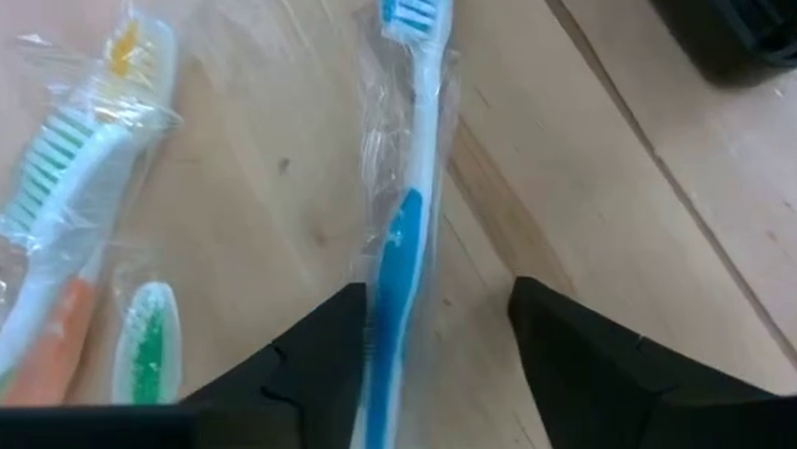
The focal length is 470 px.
<question>I'd like to know the vertical offset, gripper frame, from my fingers' line to the toothbrush at pixel x=58, y=216.
a) 2.2 cm up b) 2.2 cm down</question>
<answer>a</answer>
<question>The toothbrush at pixel x=58, y=216, left of the hand or right of it?
a) left b) right</question>
<answer>a</answer>
<question>Distance of the toothbrush at pixel x=58, y=216 from the lens?
a) 95.1 cm b) 21.3 cm c) 45.0 cm d) 10.1 cm</question>
<answer>d</answer>
